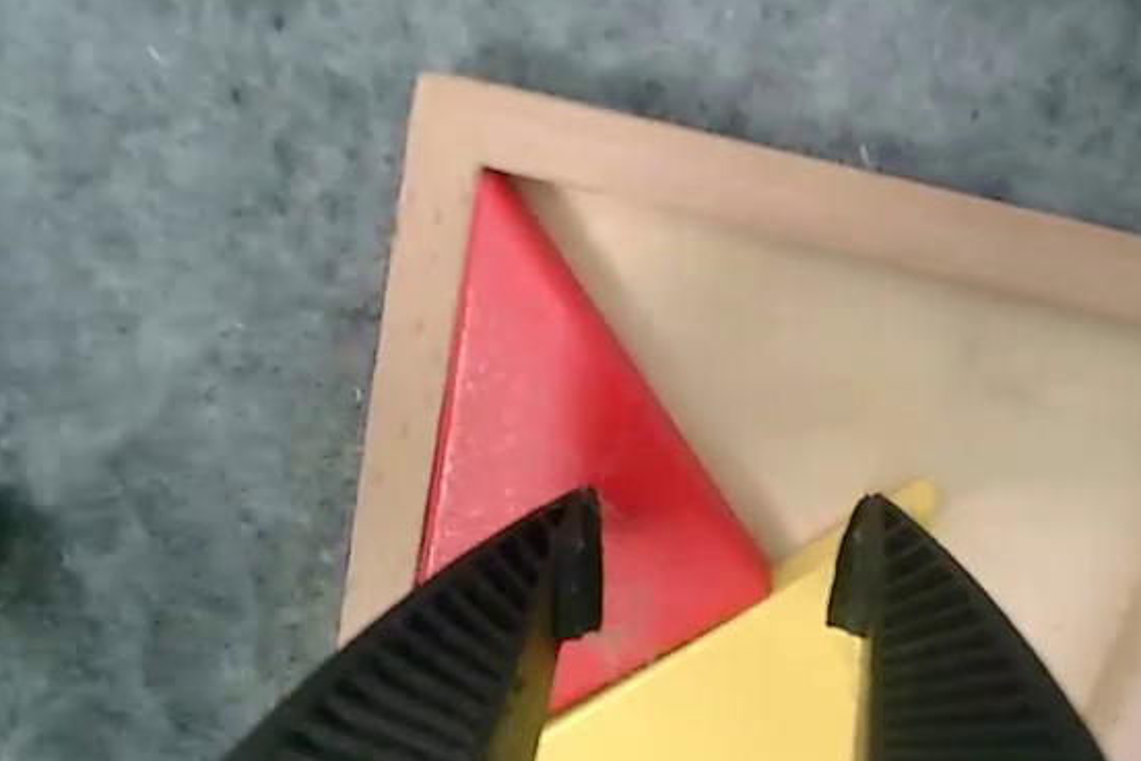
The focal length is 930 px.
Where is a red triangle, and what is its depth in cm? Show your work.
Position in the image: (541, 438)
Edges: (425, 519), (641, 373)
Span in pixels = √((641 − 425)² + (519 − 373)²) = 261 px
Physical span ≈ 3.9 cm
Distance = focal length × physical span / span in pixels = 930 × 3.9 / 261 = 13.9 cm
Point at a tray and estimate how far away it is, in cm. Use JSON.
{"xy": [820, 196], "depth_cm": 12.0}
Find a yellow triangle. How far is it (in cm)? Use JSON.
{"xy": [716, 733], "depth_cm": 14.2}
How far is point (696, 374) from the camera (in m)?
0.129
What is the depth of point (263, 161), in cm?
12.7
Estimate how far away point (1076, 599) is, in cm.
13.5
